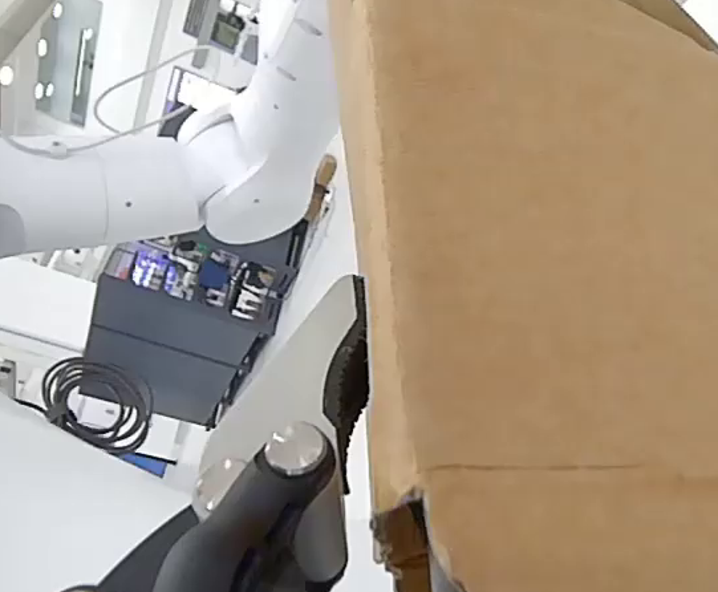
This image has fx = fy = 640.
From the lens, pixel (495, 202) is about 0.09 metres away.
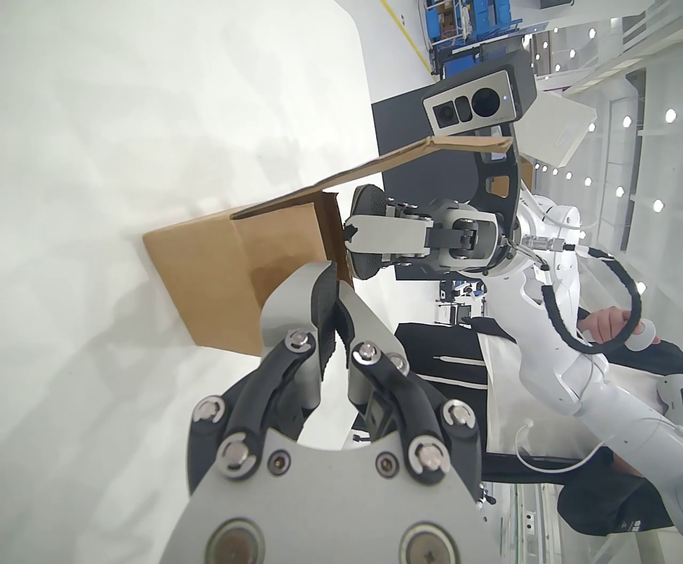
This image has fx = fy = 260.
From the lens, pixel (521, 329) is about 0.32 metres away.
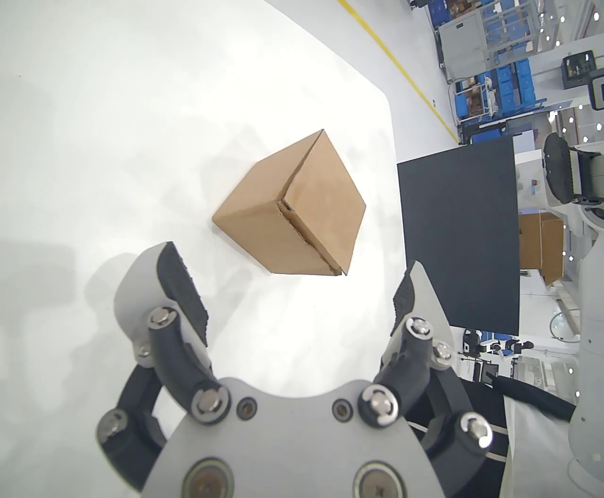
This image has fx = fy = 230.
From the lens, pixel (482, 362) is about 5.00 metres away.
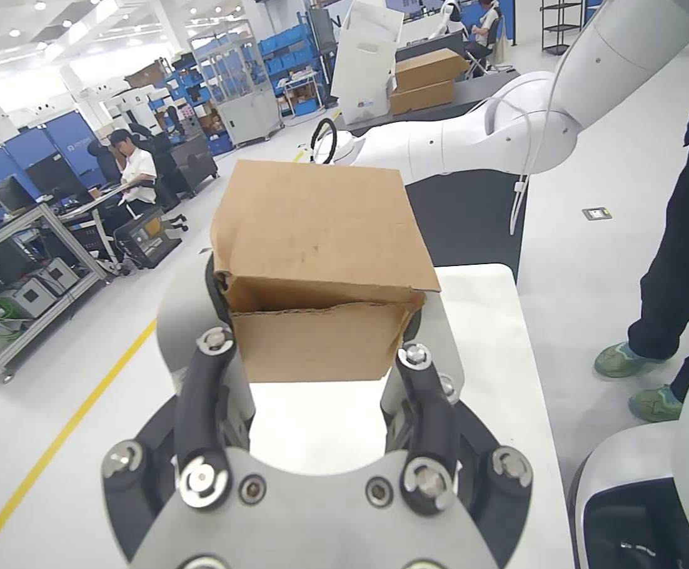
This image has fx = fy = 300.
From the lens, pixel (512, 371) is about 0.52 metres away.
